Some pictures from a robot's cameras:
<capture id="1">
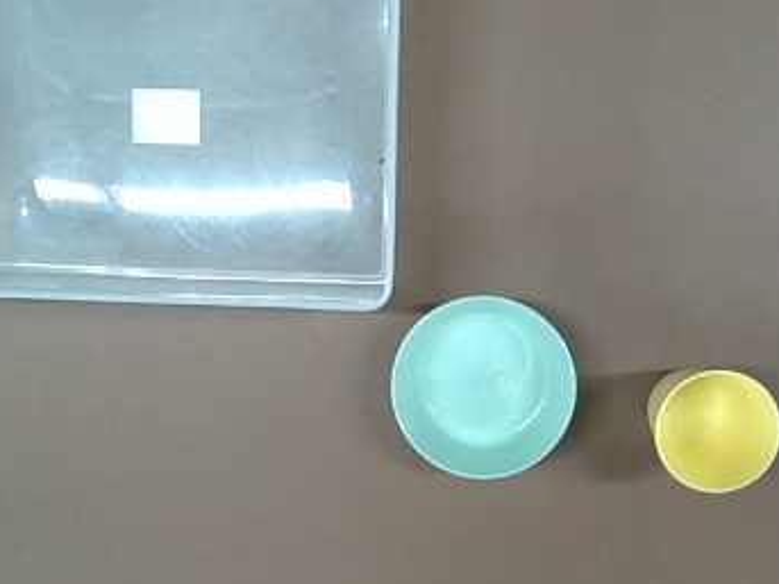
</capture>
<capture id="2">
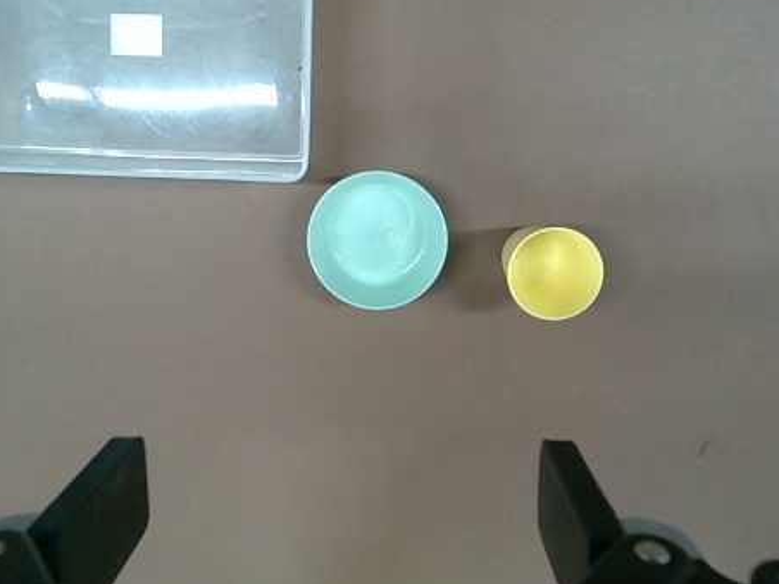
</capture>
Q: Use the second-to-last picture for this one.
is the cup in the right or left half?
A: right
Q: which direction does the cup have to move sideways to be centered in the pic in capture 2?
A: left
